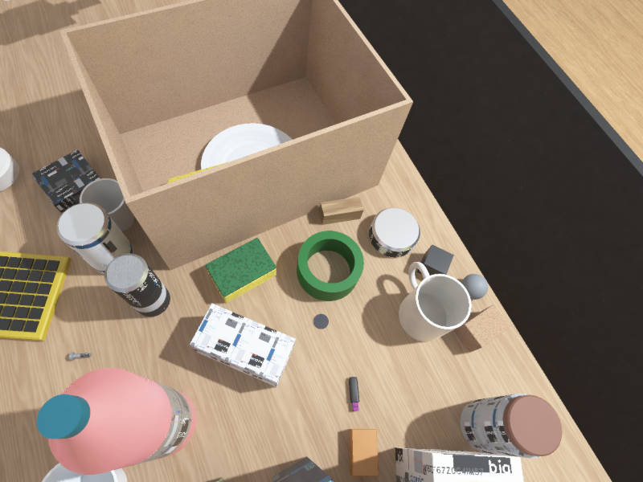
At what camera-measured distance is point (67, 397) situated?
0.996ft

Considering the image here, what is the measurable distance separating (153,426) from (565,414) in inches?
23.68

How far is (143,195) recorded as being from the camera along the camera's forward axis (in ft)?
1.569

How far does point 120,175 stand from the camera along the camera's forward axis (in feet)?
1.595

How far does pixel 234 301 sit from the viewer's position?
660 mm

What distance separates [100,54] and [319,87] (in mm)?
391

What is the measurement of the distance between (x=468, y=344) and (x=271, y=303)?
0.321 m

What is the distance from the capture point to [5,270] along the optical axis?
2.059ft

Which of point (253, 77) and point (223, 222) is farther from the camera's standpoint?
point (253, 77)

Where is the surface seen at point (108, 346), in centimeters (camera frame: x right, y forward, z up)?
(-31.6, 61.3, -15.7)

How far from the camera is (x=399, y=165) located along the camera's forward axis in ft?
2.638

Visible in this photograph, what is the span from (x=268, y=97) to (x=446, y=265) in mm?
483

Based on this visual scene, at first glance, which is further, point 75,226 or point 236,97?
point 236,97

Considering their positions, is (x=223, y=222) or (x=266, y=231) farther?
(x=266, y=231)

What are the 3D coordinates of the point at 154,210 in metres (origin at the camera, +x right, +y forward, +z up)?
(-0.206, 0.509, 0.038)

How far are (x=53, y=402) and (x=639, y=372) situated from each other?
3.034 ft

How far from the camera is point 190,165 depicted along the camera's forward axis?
0.753 m

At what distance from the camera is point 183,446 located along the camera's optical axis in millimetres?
561

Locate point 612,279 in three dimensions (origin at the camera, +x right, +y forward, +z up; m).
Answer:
(0.532, 0.753, -0.071)

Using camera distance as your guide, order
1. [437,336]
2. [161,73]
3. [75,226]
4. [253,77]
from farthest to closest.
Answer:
[253,77] > [161,73] > [437,336] > [75,226]

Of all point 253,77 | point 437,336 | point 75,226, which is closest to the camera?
point 75,226

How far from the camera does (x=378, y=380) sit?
0.633 meters

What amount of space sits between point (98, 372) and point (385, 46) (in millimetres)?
1107
